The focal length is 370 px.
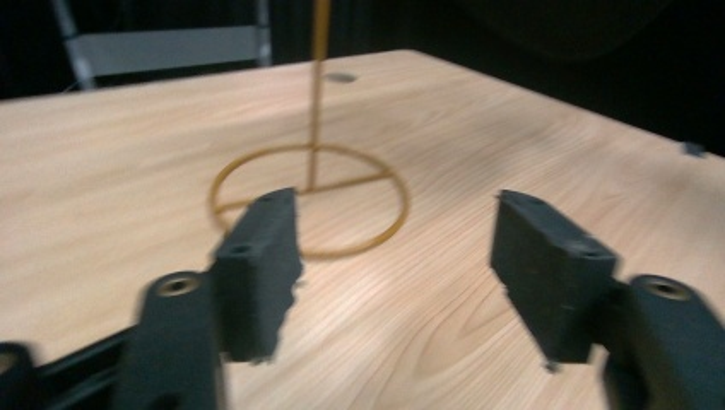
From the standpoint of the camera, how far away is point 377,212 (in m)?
0.296

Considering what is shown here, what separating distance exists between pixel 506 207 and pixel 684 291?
39 millimetres

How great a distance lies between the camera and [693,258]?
28.9 centimetres

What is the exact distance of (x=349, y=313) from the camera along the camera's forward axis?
0.707ft

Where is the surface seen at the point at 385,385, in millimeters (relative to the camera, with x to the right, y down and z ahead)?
(11, 89, 183)

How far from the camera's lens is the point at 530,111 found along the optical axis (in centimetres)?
53.0

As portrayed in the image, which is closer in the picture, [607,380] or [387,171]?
[607,380]

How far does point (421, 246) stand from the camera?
0.886ft

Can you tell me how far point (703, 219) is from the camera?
1.112 ft

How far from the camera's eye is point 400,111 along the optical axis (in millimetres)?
476

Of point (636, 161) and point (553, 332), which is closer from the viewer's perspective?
point (553, 332)

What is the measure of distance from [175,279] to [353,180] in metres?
0.264

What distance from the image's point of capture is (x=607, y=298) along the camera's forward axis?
0.071m

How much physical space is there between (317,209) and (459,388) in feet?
0.536

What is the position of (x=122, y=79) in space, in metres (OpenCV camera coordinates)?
(-1.203, -0.631, 1.841)

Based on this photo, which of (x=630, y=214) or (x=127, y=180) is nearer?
(x=127, y=180)

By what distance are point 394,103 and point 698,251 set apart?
0.352m
